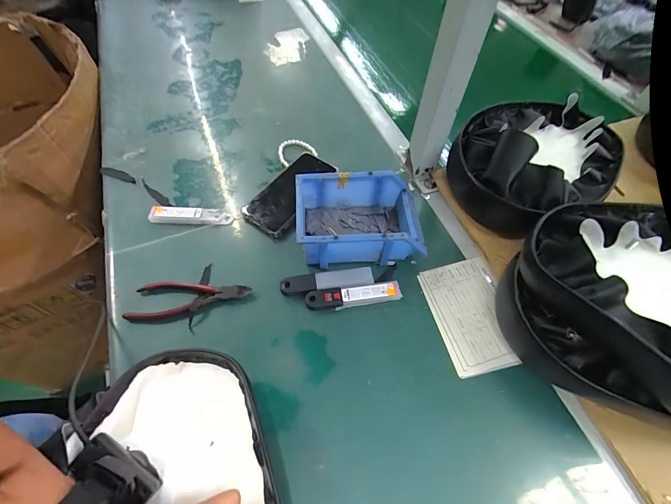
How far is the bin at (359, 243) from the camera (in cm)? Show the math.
Edges: (295, 219), (419, 220)
Actual size across the view ≈ 18.0 cm
Size in the image = √((419 - 295)² + (220 - 219)²) = 124 px
Focal length ≈ 340 px
Distance = focal length × actual size / size in the image = 340 × 18.0 / 124 = 49.4 cm
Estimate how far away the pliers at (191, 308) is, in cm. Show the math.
Edges: (124, 312), (238, 299)
Actual size across the view ≈ 15.5 cm
Size in the image = √((238 - 124)² + (312 - 299)²) = 115 px
Distance = focal length × actual size / size in the image = 340 × 15.5 / 115 = 45.8 cm
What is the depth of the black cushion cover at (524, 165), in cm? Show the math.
Edges: (458, 204), (614, 131)
Actual size across the view ≈ 27.7 cm
Size in the image = √((614 - 458)² + (204 - 131)²) = 172 px
Distance = focal length × actual size / size in the image = 340 × 27.7 / 172 = 54.8 cm
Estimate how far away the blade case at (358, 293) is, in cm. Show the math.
Edges: (304, 302), (400, 291)
Actual size across the view ≈ 13.2 cm
Size in the image = √((400 - 304)² + (302 - 291)²) = 97 px
Distance = focal length × actual size / size in the image = 340 × 13.2 / 97 = 46.3 cm
